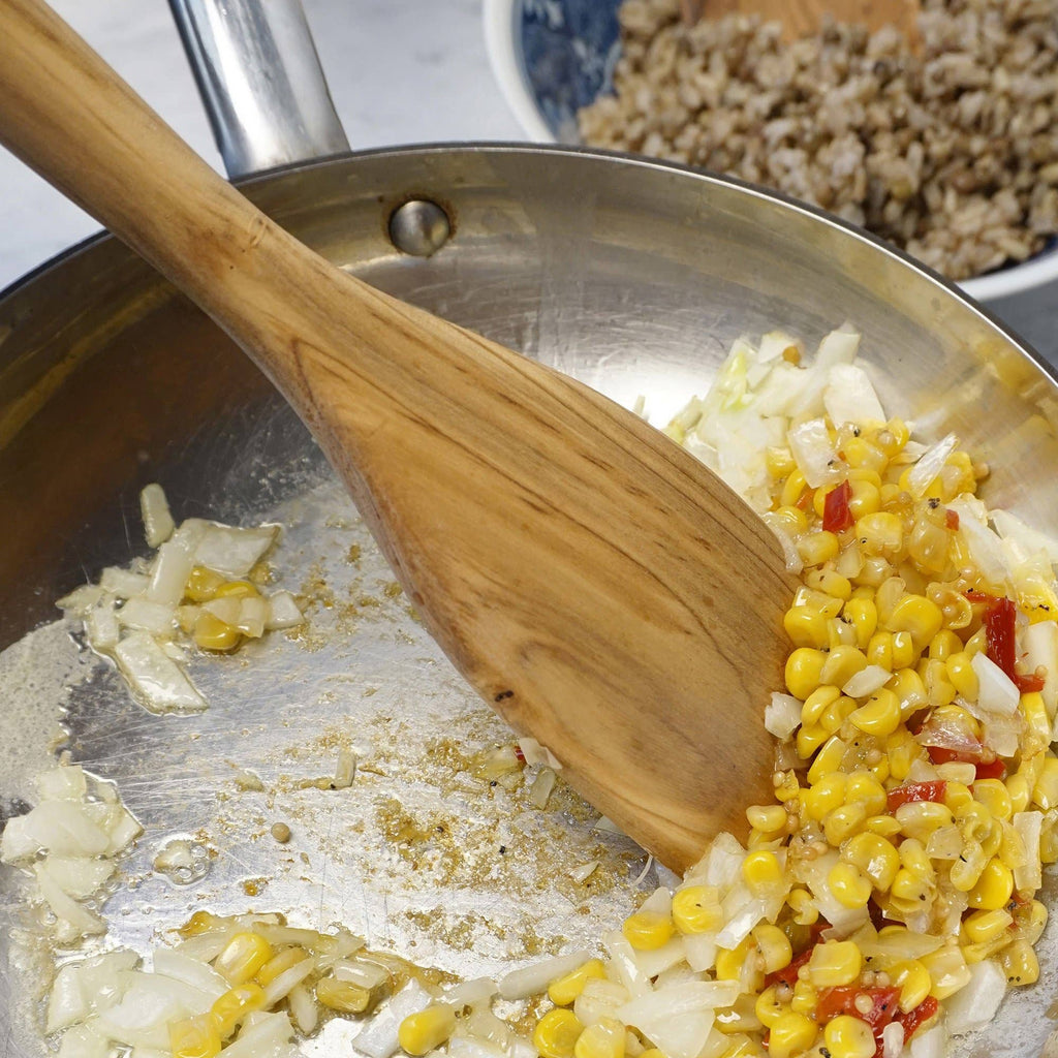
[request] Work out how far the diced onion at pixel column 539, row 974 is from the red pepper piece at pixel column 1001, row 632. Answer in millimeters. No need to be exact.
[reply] 97 mm
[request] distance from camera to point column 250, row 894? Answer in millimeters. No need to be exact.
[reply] 320 mm
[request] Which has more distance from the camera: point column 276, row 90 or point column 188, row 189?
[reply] point column 276, row 90
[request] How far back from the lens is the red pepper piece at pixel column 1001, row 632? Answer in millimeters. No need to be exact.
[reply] 312 mm
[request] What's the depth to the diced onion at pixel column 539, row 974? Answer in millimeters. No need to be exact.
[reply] 308 mm
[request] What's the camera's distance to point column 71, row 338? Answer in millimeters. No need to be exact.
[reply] 350 mm
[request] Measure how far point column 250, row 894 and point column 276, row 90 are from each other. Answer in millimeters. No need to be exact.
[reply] 153 mm
